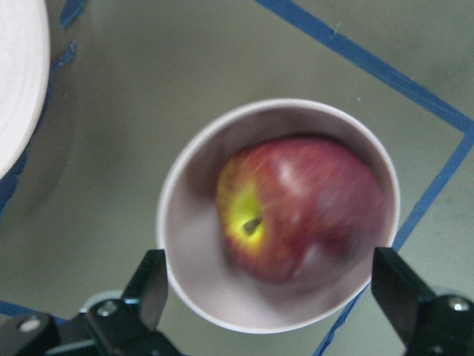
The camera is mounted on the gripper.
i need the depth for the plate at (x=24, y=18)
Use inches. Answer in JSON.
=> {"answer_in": 6.3}
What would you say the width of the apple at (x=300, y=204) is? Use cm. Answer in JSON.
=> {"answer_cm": 8.4}
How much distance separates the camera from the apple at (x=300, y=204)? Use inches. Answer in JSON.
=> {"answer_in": 6.0}
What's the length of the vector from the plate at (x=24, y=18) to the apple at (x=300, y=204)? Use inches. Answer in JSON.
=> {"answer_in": 6.0}
